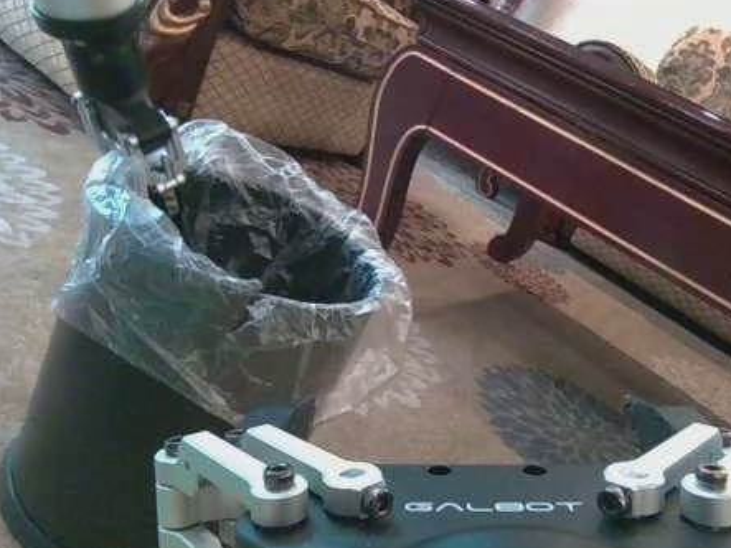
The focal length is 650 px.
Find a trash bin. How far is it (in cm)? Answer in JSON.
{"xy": [266, 297], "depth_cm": 40.2}
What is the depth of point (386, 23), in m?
1.534
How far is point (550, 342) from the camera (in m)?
1.364
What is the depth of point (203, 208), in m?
0.529
